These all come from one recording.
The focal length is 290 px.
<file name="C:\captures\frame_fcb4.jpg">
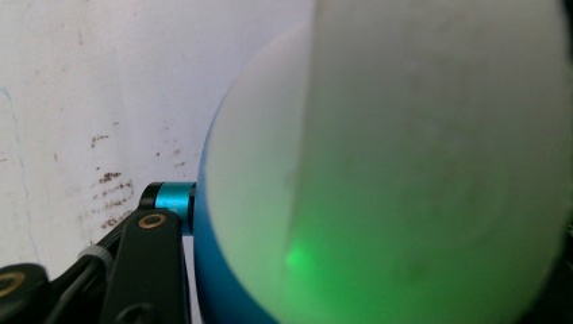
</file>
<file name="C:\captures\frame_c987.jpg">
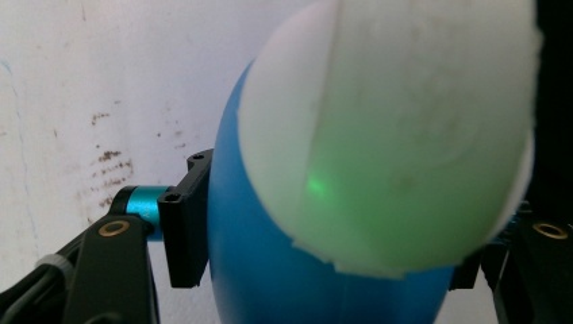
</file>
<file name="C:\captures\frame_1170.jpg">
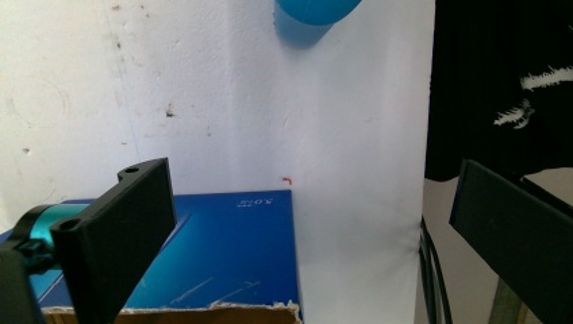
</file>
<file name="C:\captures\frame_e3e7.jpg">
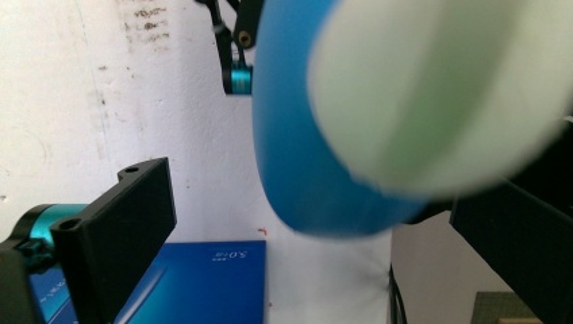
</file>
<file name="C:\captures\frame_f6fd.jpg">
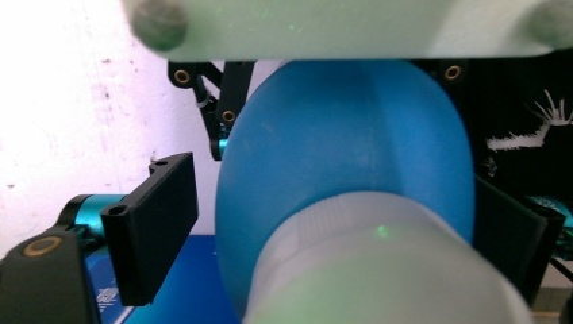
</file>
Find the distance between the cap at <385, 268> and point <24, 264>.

6.8 centimetres

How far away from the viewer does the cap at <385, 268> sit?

4.6 centimetres

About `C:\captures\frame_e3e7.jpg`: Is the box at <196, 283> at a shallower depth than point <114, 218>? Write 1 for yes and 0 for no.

0

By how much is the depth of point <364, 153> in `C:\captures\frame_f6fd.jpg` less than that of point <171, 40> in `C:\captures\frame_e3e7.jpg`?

20.8 centimetres

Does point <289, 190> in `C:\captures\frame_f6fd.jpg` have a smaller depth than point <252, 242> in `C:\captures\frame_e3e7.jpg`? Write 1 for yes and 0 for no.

1

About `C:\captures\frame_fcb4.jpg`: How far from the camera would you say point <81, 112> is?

23.7 centimetres

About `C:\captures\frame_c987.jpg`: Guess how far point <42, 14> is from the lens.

24.9 centimetres

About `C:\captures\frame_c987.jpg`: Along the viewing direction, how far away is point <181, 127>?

22.9 centimetres

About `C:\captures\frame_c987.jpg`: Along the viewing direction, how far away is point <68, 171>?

22.0 centimetres

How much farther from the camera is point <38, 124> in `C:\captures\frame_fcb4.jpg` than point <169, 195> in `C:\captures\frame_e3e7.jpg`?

13.8 centimetres

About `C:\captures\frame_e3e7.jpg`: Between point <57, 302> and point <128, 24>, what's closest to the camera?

point <57, 302>

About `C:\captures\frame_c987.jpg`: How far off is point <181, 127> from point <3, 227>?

14.4 centimetres

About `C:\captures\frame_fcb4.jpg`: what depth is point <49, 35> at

25.4 centimetres

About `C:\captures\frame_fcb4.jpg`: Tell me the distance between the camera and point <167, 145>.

23.1 centimetres

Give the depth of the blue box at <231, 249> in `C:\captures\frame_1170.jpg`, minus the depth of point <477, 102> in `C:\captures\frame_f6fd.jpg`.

-11.9 centimetres

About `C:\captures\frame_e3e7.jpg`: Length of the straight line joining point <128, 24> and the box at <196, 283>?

24.3 centimetres

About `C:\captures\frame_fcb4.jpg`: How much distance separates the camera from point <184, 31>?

25.6 centimetres

